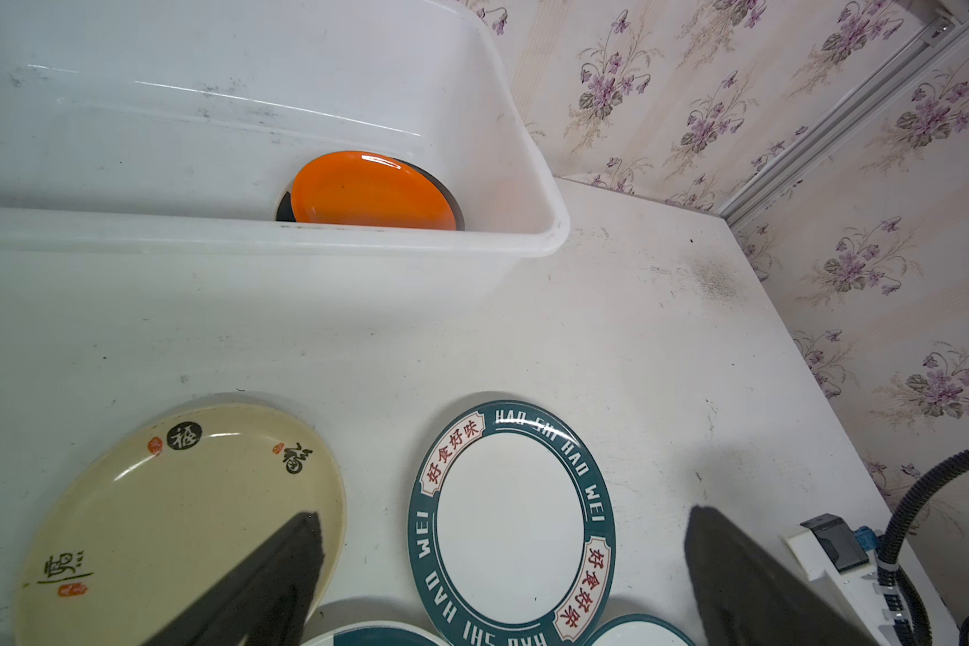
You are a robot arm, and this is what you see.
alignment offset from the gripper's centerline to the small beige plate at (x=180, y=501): left: 8 inches and down: 4 inches
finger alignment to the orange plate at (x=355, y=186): left: 6 inches and up: 1 inch
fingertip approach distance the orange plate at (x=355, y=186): 13 inches
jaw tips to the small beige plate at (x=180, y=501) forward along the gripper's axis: 4 inches
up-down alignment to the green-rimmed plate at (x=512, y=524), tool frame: down: 8 inches
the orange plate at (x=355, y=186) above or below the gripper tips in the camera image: above
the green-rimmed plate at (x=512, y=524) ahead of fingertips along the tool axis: 6 inches
